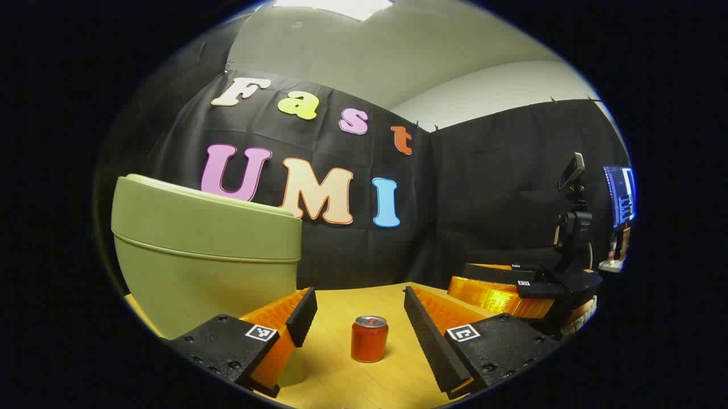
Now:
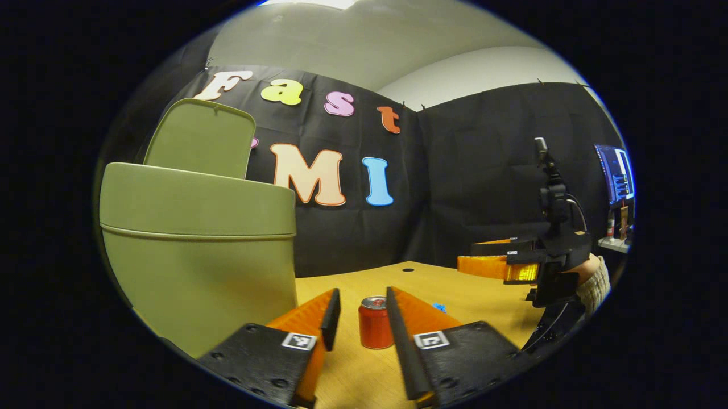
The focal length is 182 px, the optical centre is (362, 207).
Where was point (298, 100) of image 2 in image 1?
[313, 114]
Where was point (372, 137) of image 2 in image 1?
[383, 157]
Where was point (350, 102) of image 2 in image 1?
[364, 120]
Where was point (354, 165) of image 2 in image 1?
[364, 185]
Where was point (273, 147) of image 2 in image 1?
[285, 161]
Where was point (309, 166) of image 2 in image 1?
[320, 183]
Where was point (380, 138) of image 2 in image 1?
[391, 159]
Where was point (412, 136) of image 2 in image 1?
[423, 158]
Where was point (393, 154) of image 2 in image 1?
[403, 175]
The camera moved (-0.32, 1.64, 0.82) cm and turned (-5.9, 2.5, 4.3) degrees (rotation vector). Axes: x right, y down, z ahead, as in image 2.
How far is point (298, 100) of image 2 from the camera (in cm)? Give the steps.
In image 1: (313, 114)
Lens distortion: too large to triangulate
Estimated depth ~ 74.7 cm
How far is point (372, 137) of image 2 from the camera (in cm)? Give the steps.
In image 1: (383, 157)
Lens distortion: too large to triangulate
Estimated depth ~ 97.2 cm
